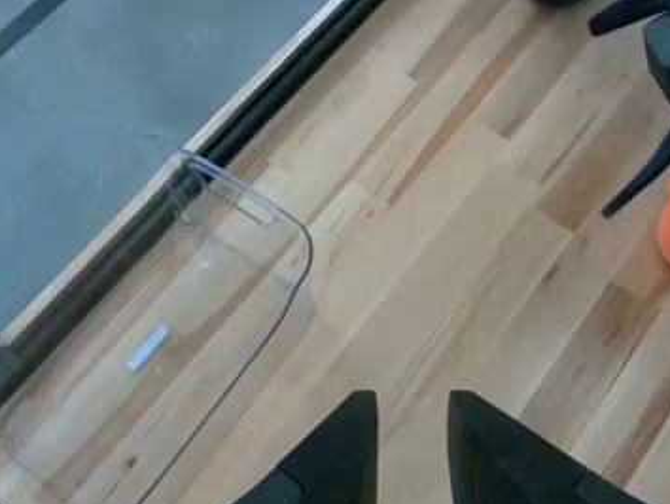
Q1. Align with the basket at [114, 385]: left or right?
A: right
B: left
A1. B

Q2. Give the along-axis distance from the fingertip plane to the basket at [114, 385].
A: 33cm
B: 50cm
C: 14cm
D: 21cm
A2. A

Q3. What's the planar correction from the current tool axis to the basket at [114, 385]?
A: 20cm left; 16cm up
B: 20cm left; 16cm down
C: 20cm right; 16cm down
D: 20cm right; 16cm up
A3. B

